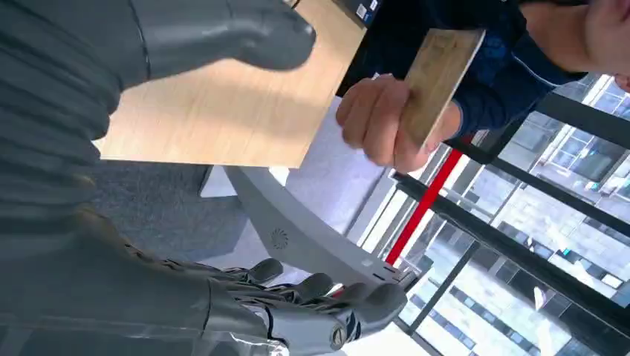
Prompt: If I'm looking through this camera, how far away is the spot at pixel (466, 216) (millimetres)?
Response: 2675

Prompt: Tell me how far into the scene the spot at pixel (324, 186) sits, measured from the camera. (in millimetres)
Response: 2443

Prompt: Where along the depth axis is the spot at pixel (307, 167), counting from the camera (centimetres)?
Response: 210.7

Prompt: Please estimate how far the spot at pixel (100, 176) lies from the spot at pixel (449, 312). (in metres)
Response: 3.215

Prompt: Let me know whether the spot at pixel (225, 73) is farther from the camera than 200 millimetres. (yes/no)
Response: yes

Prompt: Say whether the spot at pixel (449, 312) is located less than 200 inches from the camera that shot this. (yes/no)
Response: yes

